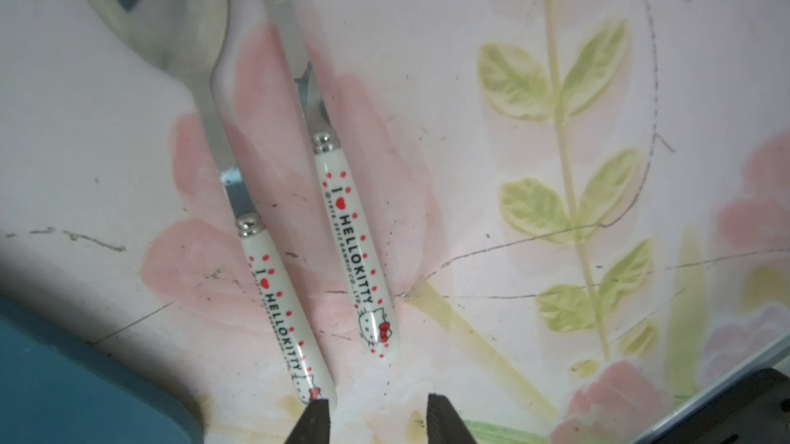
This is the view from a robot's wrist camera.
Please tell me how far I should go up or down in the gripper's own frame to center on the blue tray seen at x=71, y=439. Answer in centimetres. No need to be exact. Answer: Down by 4 cm
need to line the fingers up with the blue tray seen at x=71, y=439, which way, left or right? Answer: Left
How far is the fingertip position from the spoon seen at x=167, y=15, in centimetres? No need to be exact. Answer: Approximately 13 cm
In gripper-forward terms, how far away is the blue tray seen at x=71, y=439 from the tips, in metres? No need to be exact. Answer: Approximately 0.02 m
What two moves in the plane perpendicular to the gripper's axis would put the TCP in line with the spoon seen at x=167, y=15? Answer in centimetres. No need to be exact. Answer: Left by 6 cm; up by 10 cm
